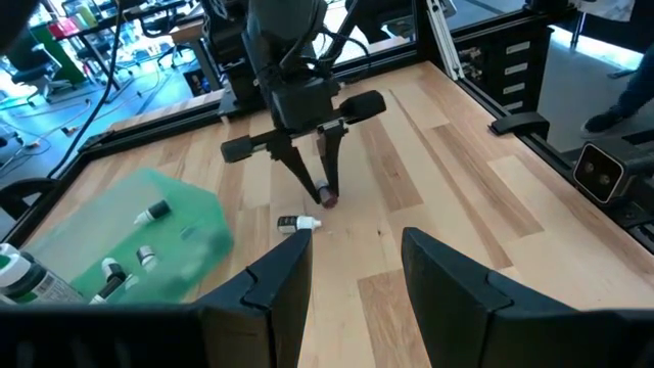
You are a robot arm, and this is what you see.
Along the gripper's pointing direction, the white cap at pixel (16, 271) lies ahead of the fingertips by 15.9 centimeters.
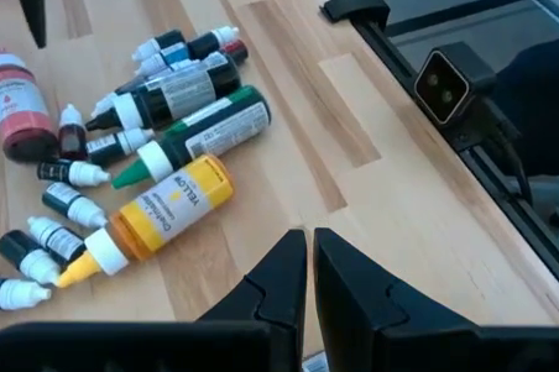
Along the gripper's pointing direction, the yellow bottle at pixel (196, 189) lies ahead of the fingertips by 13.8 centimeters.
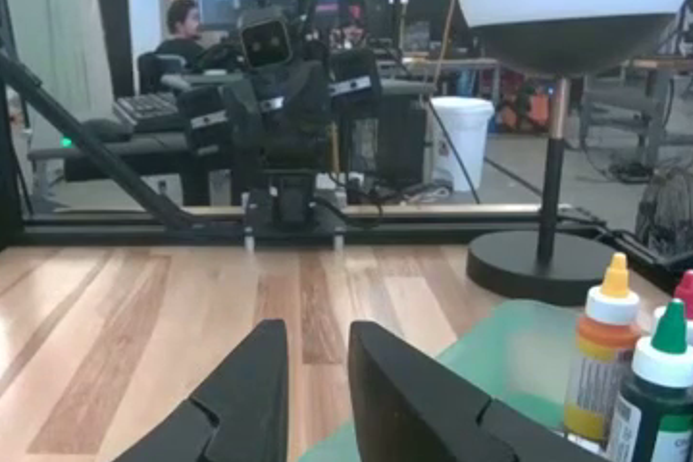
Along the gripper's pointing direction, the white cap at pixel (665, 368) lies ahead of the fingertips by 16.3 centimeters.
